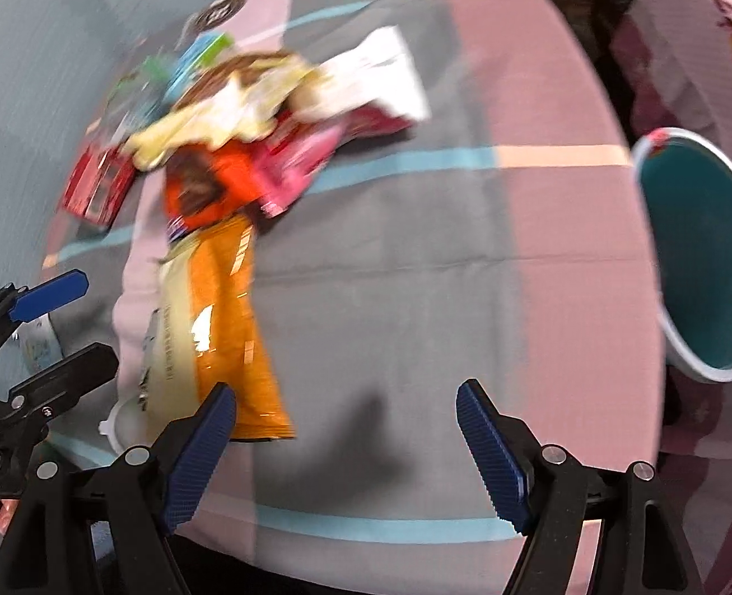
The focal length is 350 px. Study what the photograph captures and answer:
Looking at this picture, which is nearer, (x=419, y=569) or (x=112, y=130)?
(x=419, y=569)

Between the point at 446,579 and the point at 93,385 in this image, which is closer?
the point at 93,385

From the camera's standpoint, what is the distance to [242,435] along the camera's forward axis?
178 millimetres

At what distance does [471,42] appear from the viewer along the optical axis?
0.204 metres

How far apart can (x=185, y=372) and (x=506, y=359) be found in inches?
6.84

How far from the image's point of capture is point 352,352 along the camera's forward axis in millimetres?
182

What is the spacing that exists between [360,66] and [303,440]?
0.228 meters

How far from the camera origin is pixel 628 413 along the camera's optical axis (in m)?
0.141

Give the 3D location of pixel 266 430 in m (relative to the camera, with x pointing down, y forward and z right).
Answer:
(0.074, 0.176, -0.055)

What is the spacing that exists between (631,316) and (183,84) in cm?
35.1

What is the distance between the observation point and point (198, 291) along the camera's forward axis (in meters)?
0.185

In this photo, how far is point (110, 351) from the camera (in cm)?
11.2

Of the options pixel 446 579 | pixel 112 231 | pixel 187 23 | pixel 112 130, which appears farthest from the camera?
pixel 187 23

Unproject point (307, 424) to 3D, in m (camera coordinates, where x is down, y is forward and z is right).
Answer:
(0.071, 0.180, -0.032)

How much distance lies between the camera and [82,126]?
1.092ft

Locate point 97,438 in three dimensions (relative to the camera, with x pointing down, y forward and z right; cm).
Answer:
(12.6, 21.7, -23.6)

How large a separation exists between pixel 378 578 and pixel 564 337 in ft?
0.562

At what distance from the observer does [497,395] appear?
16.1cm

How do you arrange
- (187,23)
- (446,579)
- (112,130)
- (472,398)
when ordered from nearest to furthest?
1. (472,398)
2. (446,579)
3. (112,130)
4. (187,23)

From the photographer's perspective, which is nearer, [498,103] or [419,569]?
[419,569]

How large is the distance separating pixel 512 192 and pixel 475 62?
113mm

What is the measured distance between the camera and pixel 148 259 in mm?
235

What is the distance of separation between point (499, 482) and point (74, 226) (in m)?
0.436
